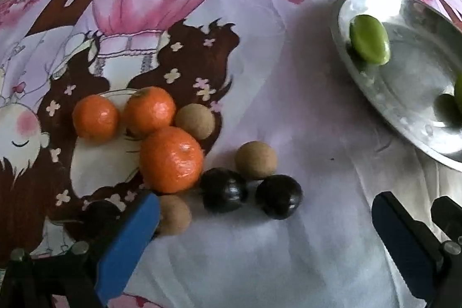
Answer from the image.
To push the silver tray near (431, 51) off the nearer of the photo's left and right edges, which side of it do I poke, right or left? left
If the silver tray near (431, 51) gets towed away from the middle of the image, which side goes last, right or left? left
